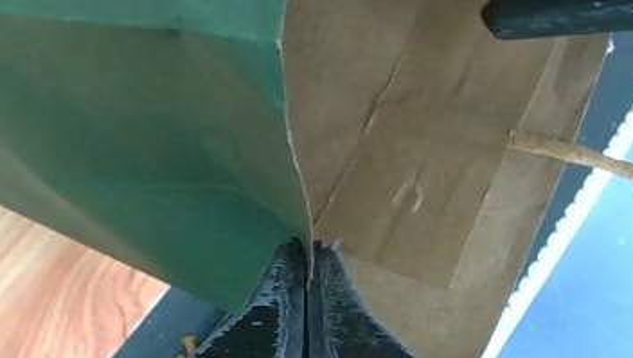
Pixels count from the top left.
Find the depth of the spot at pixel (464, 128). Approximately 188 millimeters.
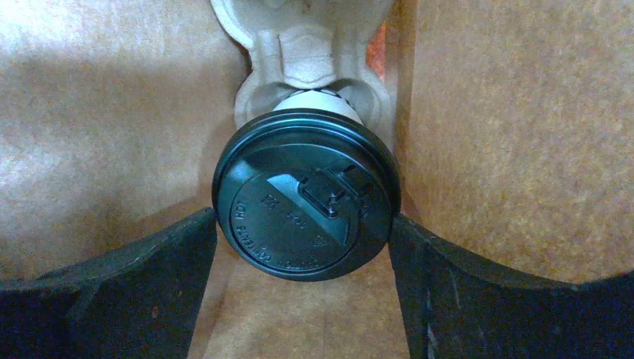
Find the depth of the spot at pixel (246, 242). Approximately 136 millimeters.
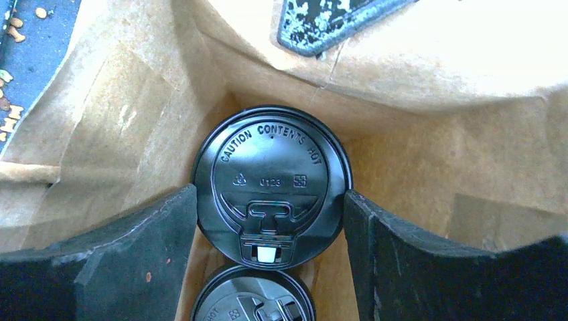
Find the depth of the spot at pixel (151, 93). Approximately 106 millimeters.
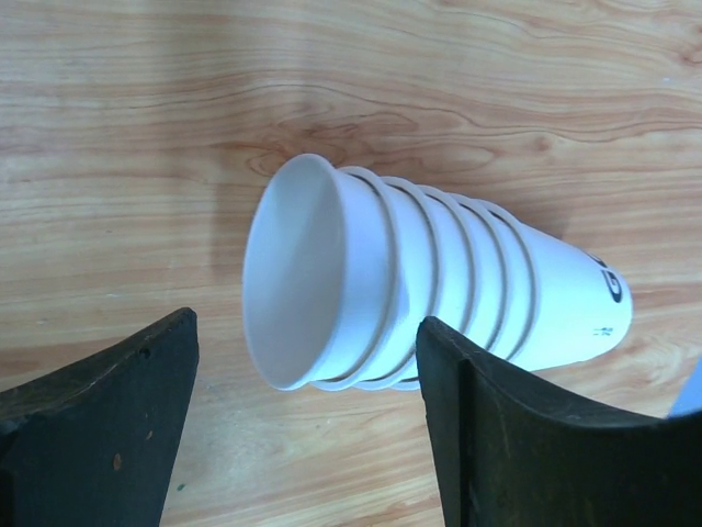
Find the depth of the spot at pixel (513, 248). Approximately 210 millimeters.
